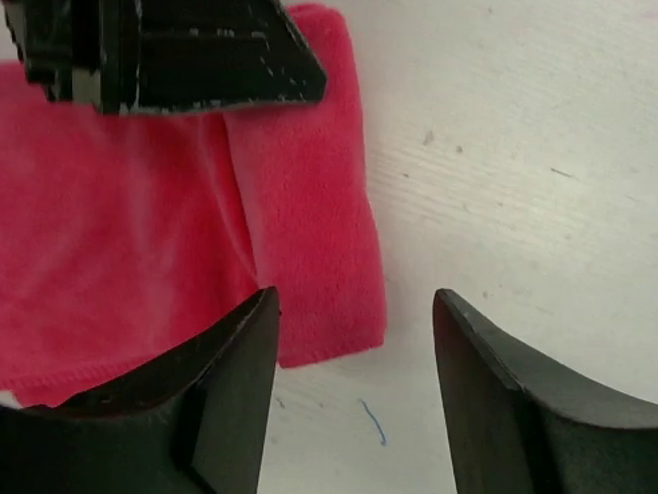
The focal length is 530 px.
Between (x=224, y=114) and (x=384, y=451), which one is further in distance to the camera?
(x=384, y=451)

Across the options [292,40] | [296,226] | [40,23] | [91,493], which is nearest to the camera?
[91,493]

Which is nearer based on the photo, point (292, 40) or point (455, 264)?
point (292, 40)

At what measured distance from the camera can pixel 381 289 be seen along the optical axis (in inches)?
8.35

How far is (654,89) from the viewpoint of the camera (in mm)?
231

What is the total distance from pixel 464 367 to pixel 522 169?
158mm

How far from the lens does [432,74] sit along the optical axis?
0.240 m

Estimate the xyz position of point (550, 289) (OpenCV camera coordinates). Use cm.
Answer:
(10.2, 2.0, 23.8)

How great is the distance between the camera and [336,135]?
0.211 metres

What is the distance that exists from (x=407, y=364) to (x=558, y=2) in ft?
0.597

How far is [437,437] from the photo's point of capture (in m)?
0.244

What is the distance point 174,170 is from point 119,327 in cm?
7.5

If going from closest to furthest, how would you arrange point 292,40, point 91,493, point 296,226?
1. point 91,493
2. point 292,40
3. point 296,226

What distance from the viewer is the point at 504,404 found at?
0.077 metres

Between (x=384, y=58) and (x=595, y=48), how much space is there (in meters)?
0.098

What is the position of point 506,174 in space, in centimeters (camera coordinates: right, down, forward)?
(8.2, -3.3, 23.8)

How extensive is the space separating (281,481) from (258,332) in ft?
0.518

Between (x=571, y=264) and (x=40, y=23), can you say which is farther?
(x=571, y=264)

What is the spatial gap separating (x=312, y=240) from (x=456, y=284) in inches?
3.07

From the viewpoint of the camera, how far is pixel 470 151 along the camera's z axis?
23.9cm

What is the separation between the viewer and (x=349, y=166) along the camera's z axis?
0.695 feet

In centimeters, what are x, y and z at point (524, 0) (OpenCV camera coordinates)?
(9.1, -11.4, 23.5)

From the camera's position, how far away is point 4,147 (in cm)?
24.1
